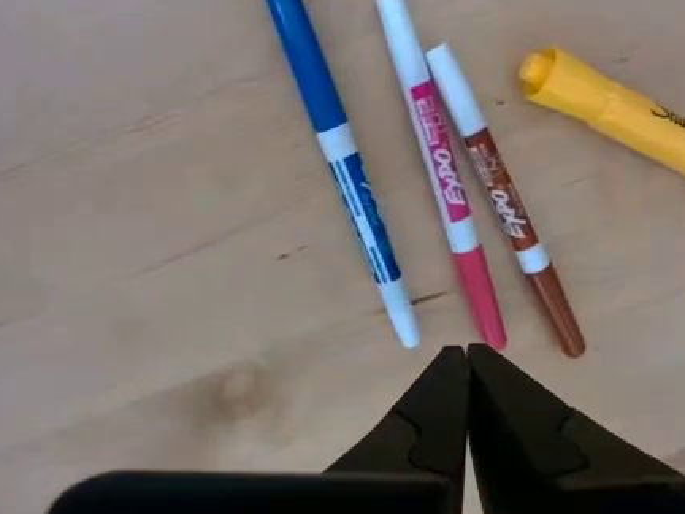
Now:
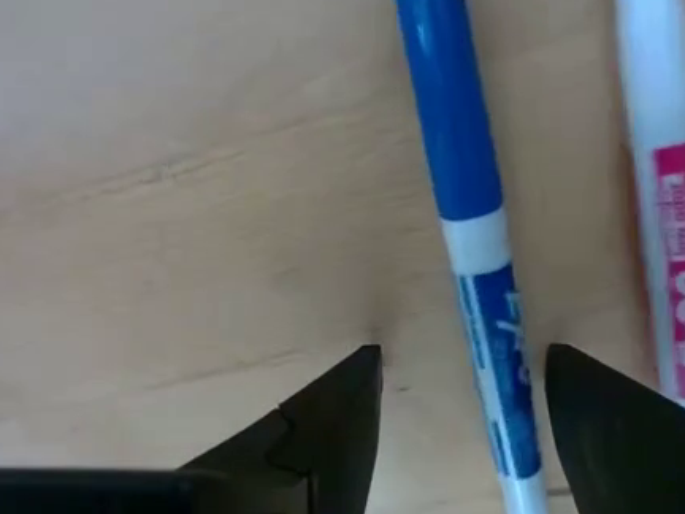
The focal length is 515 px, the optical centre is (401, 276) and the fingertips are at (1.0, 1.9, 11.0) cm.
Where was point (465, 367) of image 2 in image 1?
[344, 224]
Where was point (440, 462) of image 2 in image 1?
[334, 296]
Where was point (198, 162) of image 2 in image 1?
[162, 117]
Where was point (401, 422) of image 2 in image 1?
[306, 272]
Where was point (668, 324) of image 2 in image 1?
[436, 179]
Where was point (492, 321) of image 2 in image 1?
[358, 183]
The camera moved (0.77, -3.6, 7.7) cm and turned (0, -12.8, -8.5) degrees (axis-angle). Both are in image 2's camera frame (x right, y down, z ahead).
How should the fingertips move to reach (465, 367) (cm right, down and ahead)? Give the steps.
Match in image 1: (344, 224)
Lens distortion: small
Corrected for the turn = (344, 224) rotated by (0, 12.8, 8.5) degrees = (467, 225)
Disparity in y = 225 - 367 = -142 px
Pixels from centre = 225 - 276 = -51 px
Depth = (focal length · move down - pixels from centre · move ahead) / disparity = (515 · (-3.6) - (-51) · 7.7) / (-142) = (-1854 - (-392.7)) / (-142) = -1461.3 / (-142) = 10.3 cm
Right of the camera = (x - centre x) · depth / focal length = (465 - 401) · 10.3 / 515 = 1.3 cm
Down from the camera = (y - centre y) · depth / focal length = (367 - 276) · 10.3 / 515 = 1.8 cm
From the fingertips = (right, down, depth) - fingertips = (1.3, 1.8, 10.3) - (1.0, 1.9, 11.0) = (0.3, -0.1, -0.7) cm
Between the fingers? yes
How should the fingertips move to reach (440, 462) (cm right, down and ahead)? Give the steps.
Match in image 1: (334, 296)
Lens distortion: small
Corrected for the turn = (334, 296) rotated by (0, 12.8, 8.5) degrees = (447, 294)
Disparity in y = 294 - 462 = -168 px
Pixels from centre = 294 - 276 = 18 px
Depth = (focal length · move down - pixels from centre · move ahead) / disparity = (515 · (-3.6) - 18 · 7.7) / (-168) = (-1854 - 138.6) / (-168) = -1992.6 / (-168) = 11.9 cm
Right of the camera = (x - centre x) · depth / focal length = (440 - 401) · 11.9 / 515 = 0.9 cm
Down from the camera = (y - centre y) · depth / focal length = (462 - 276) · 11.9 / 515 = 4.3 cm
From the fingertips = (right, down, depth) - fingertips = (0.9, 4.3, 11.9) - (1.0, 1.9, 11.0) = (-0.1, 2.4, 0.9) cm
Between the fingers? no
